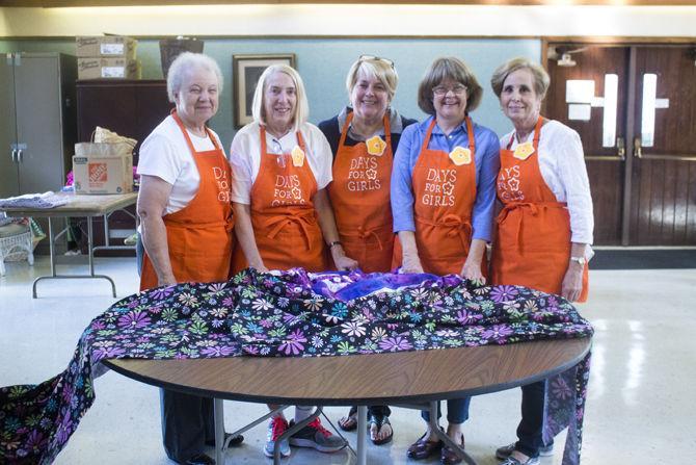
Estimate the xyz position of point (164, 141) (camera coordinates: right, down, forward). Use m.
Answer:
(-0.62, -0.31, 2.37)

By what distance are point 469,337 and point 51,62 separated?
6.32 meters

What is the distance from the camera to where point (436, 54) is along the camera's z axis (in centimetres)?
726

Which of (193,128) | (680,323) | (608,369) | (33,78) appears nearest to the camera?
(193,128)

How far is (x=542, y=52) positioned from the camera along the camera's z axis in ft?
23.7

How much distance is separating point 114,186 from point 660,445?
12.9ft

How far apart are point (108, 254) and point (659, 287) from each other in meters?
5.06

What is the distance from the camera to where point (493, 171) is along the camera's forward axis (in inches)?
100

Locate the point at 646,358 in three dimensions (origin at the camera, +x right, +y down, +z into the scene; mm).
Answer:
(1627, 685, 3805)

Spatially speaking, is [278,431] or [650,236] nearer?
[278,431]

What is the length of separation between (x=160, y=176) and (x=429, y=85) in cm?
101

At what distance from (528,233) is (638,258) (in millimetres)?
4972

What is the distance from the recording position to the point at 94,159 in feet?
16.6

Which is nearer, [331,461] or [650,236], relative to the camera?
[331,461]

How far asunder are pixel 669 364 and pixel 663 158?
4.45 m

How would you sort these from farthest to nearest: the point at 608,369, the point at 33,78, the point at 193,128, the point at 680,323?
the point at 33,78
the point at 680,323
the point at 608,369
the point at 193,128

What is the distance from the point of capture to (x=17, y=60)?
6.77 m

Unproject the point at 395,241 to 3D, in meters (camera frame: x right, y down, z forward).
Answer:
(0.18, 0.03, 2.61)

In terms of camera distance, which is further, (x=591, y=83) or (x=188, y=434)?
(x=591, y=83)

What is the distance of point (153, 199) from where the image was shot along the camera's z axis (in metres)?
2.34

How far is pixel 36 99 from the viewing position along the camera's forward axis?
6.87 meters

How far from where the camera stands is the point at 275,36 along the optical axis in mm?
7129

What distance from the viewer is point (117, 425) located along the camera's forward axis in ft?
9.66
